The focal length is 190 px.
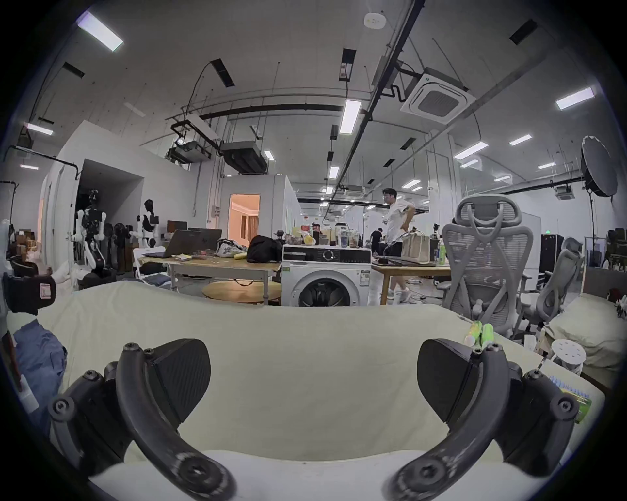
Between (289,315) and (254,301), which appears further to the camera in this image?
(254,301)

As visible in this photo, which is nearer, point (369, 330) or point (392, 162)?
point (369, 330)

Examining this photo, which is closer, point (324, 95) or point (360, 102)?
point (360, 102)

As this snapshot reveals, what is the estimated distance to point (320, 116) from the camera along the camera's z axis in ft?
17.404

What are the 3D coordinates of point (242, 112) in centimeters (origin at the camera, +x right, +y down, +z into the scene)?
(-159.7, -310.5, 320.1)

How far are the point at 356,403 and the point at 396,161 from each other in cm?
919.7

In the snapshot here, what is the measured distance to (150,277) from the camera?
151.0 centimetres

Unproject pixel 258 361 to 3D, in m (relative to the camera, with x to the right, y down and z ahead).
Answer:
(-0.140, 0.281, 0.404)

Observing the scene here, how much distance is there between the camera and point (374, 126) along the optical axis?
18.038ft

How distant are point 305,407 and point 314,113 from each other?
6888 mm

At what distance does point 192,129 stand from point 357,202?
6.855 metres

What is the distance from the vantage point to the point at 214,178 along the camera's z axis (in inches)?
211.53

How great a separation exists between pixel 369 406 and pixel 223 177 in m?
7.037

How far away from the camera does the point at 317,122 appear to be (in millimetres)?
5649

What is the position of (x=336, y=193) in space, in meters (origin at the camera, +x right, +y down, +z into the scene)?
(0.997, -2.460, 7.769)

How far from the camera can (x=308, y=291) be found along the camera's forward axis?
122.0cm

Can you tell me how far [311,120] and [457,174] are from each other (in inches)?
218.88

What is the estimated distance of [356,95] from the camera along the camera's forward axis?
3.195 meters

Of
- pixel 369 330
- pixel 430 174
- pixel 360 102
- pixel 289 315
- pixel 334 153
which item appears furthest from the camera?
pixel 334 153

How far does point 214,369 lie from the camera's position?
336mm

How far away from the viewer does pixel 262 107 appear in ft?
10.326

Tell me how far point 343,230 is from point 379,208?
7.251 meters

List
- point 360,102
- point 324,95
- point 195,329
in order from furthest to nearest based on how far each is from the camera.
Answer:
point 324,95, point 360,102, point 195,329
